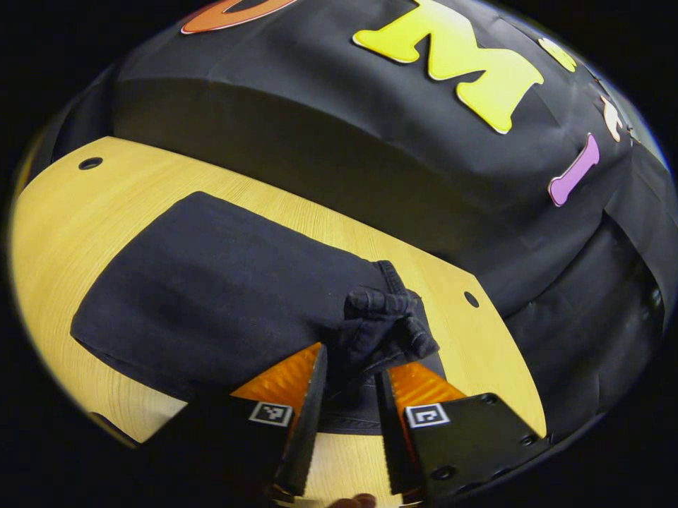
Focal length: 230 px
what depth is the spot at pixel (289, 401) at
Answer in inches. Number only.
Answer:
3
dist the dark jeans at (223, 295) to the spot at pixel (289, 401) in inches? Number only.
Answer:
4
The dark jeans at (223, 295) — depth in inches? Number only.
Answer:
6
Need the closer of the spot at pixel (203, 118) and the spot at pixel (464, 178) to the camera.
Answer:
spot at pixel (203, 118)
What distance is the spot at pixel (398, 416) from the camera at in inches? Number only.
Answer:
3
What distance is the spot at pixel (393, 99) from the camera at in inches? Number only.
Answer:
11
Which of these is closer to the viewer: the spot at pixel (181, 180) or the spot at pixel (501, 248)?
Answer:
spot at pixel (181, 180)
